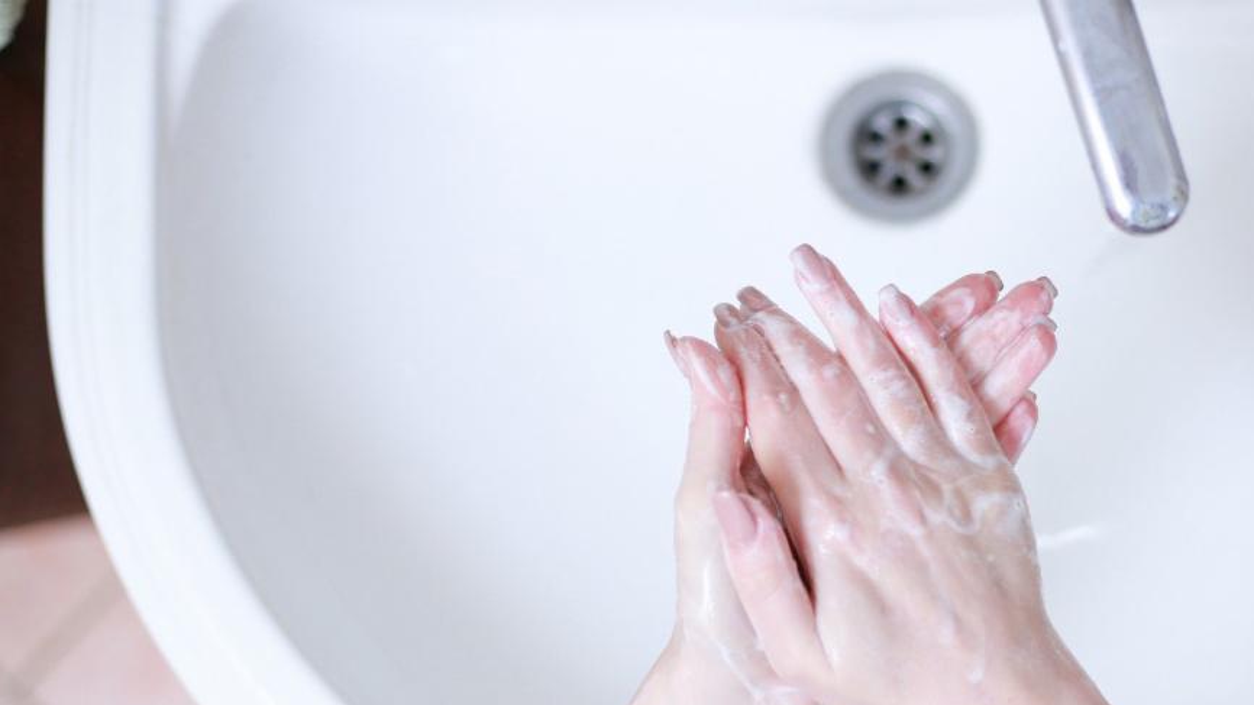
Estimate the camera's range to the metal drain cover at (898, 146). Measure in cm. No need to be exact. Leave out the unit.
76
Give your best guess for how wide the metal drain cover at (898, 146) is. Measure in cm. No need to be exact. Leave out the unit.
7
